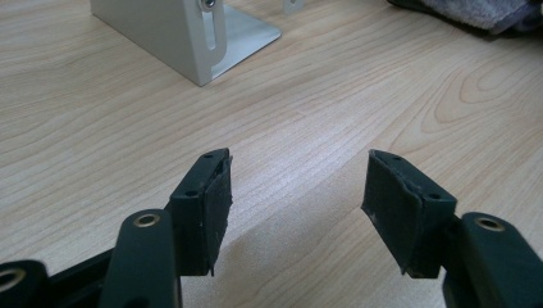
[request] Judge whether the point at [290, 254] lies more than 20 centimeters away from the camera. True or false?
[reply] False
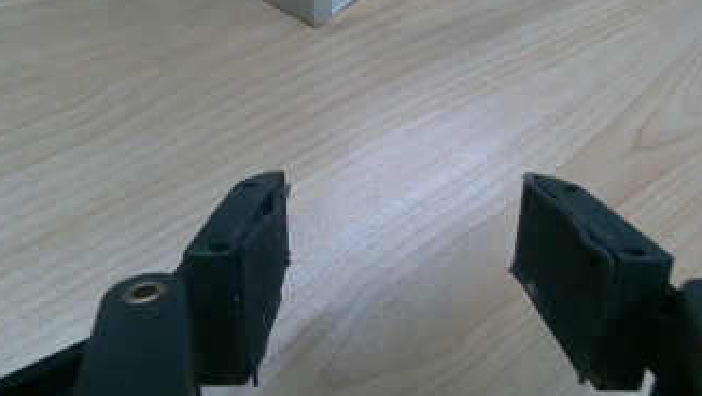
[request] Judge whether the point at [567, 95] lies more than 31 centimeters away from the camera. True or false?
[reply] False
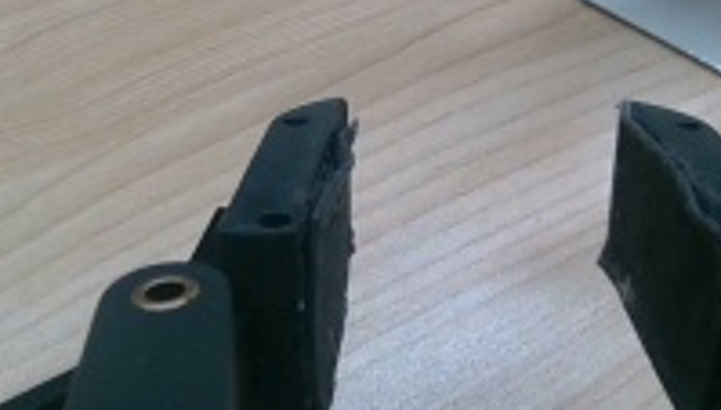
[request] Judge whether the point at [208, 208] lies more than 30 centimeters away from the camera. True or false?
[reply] False
